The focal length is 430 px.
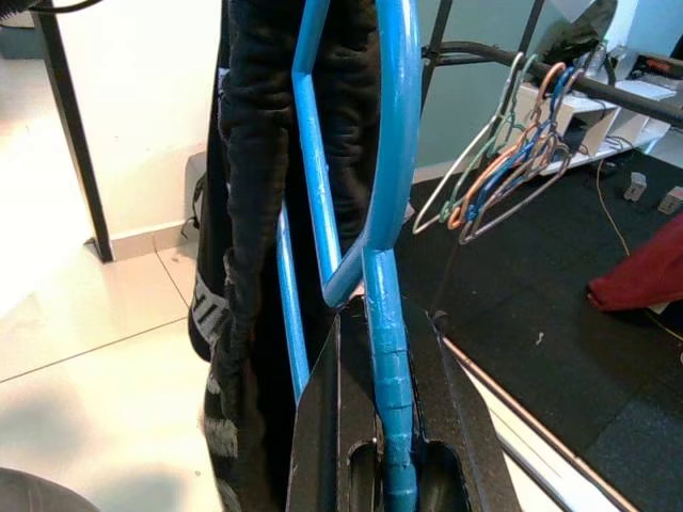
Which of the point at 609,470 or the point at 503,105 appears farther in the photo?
the point at 609,470

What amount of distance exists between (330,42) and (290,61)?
0.049ft

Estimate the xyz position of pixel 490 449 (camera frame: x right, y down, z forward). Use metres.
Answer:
(0.023, 0.030, 0.066)

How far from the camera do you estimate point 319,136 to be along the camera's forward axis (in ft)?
0.477

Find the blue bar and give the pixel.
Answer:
[384,353]

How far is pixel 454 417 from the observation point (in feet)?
0.226

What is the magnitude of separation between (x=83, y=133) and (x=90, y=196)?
17.2cm

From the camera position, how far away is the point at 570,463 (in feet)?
3.399

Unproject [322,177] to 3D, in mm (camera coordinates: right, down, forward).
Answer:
(-6, -24, 140)

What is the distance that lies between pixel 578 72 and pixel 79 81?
1030 millimetres

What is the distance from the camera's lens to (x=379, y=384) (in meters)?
0.072

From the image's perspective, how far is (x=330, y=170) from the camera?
0.157m

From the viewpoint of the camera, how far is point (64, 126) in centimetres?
105.3

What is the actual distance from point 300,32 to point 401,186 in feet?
0.276

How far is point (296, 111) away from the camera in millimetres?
154

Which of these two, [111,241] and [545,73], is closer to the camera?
[545,73]

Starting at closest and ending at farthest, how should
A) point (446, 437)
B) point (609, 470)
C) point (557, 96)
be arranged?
point (446, 437)
point (557, 96)
point (609, 470)

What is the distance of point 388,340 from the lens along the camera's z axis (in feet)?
0.241
